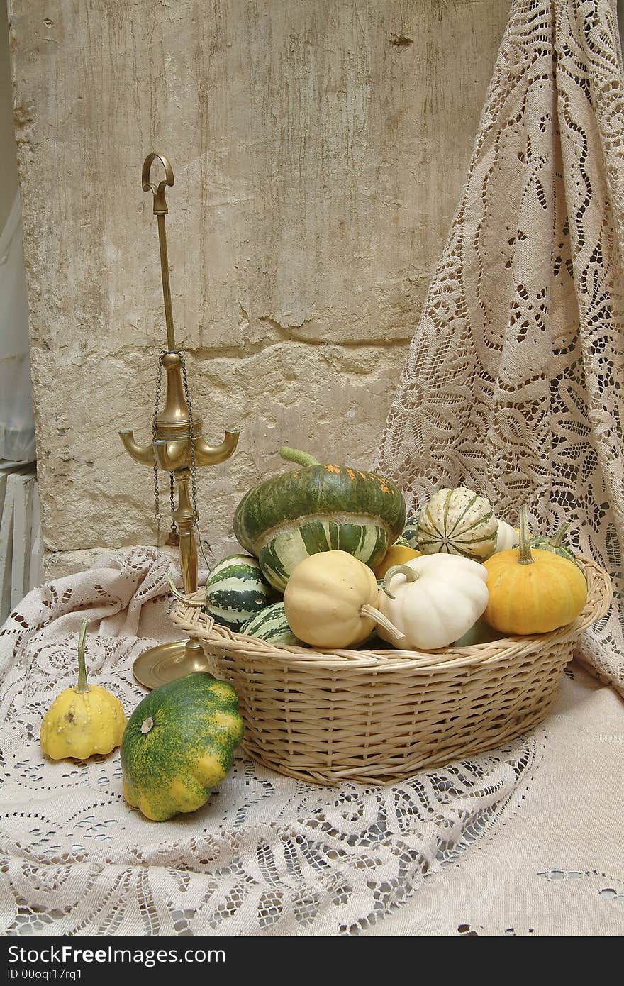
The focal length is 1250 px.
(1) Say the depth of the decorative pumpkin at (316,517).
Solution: 1.172 m
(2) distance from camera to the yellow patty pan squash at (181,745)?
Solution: 1.062 m
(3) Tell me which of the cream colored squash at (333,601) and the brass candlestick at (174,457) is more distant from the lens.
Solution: the brass candlestick
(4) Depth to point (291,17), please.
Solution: 1.454 m
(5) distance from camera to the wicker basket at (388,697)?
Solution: 1.090 m
